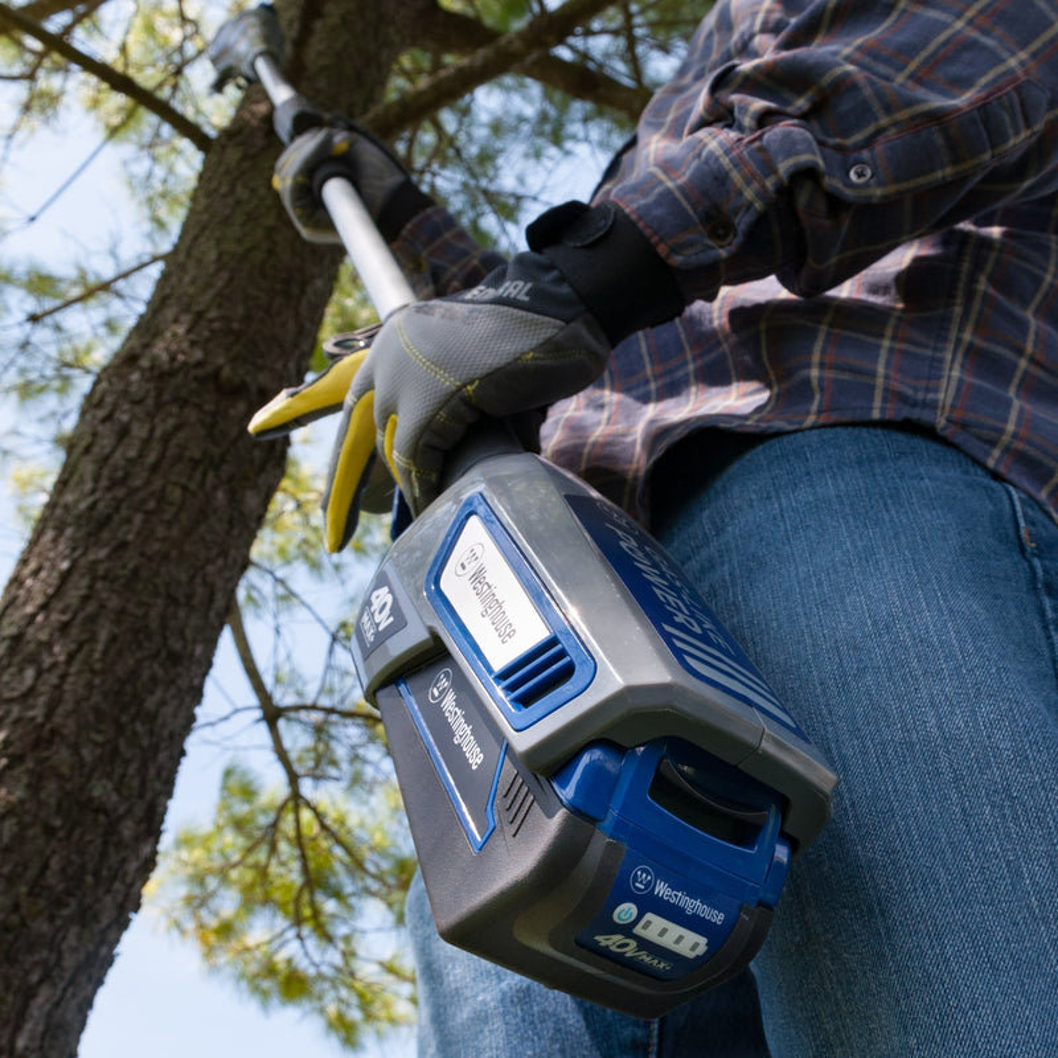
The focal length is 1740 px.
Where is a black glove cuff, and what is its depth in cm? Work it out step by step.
Pixel: (609, 266)
Opposite edges: (548, 210), (669, 319)
Size in pixels = √((669 − 548)² + (319 − 210)²) = 163 px
Real size ≈ 7.7 cm
Distance = focal length × real size ÷ size in pixels = 1740 × 7.7 ÷ 163 = 82.2 cm
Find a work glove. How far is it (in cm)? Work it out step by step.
Pixel: (480, 353)
Opposite edges: (329, 468), (651, 246)
Size in pixels = √((651 − 329)² + (468 − 246)²) = 391 px
Real size ≈ 18.5 cm
Distance = focal length × real size ÷ size in pixels = 1740 × 18.5 ÷ 391 = 82.3 cm
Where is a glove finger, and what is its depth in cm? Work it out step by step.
Pixel: (349, 471)
Opposite edges: (332, 552), (368, 390)
Size in pixels = √((368 − 332)² + (552 − 390)²) = 166 px
Real size ≈ 8.6 cm
Distance = focal length × real size ÷ size in pixels = 1740 × 8.6 ÷ 166 = 90.1 cm
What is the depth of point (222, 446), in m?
1.209
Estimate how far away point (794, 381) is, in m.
0.846
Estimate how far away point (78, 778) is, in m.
1.008
